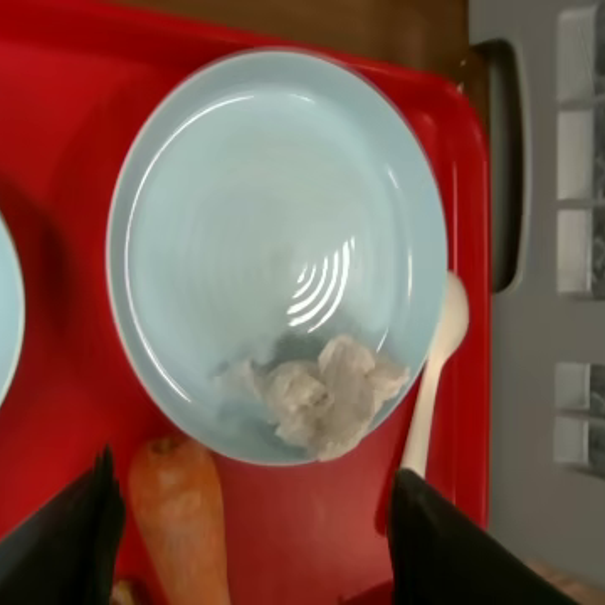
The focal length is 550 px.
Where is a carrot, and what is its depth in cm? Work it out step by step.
Pixel: (177, 503)
Edges: (139, 525), (222, 519)
Size in pixels = sqrt((222 - 139)^2 + (525 - 519)^2) = 83 px
Physical size ≈ 3.3 cm
Distance = focal length * physical size / size in pixels = 550 * 3.3 / 83 = 21.9 cm
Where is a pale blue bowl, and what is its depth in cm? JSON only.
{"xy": [278, 244], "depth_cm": 26.2}
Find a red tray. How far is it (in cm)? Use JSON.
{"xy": [31, 81], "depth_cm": 20.6}
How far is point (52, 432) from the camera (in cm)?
21.6
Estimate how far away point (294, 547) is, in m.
0.278
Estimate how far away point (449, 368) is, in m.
0.327
